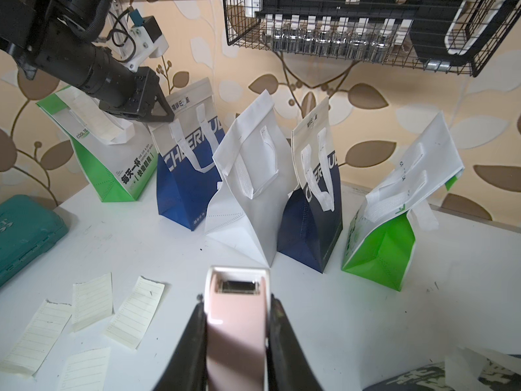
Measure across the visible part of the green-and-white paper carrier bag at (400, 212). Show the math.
Real span ≈ 26.4 cm
Endpoints: (362, 277), (449, 131)
Span in pixels = √((449 − 362)² + (277 − 131)²) = 170 px
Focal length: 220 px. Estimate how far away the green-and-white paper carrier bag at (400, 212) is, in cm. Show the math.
Depth = focal length × real span / span in pixels = 220 × 26.4 / 170 = 34.2 cm
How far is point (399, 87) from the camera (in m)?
0.456
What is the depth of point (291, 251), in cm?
44.5
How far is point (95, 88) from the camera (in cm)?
30.7
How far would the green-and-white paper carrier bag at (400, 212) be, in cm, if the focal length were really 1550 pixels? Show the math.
Depth = focal length × real span / span in pixels = 1550 × 26.4 / 170 = 240.7 cm
